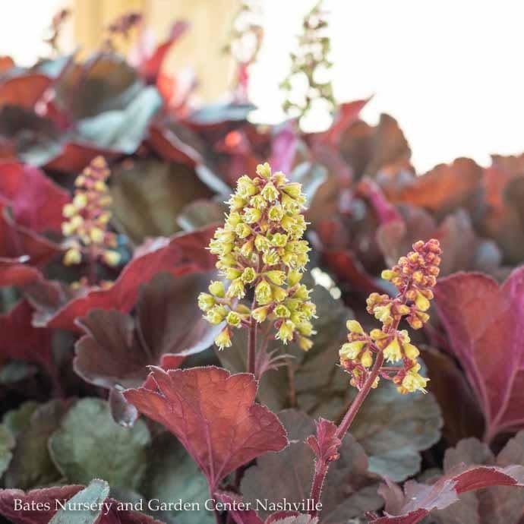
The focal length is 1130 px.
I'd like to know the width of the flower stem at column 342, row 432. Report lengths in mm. 4 mm
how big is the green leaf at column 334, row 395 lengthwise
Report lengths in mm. 104 mm
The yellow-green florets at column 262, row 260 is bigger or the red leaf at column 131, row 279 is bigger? the red leaf
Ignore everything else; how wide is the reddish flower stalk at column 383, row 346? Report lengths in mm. 34 mm
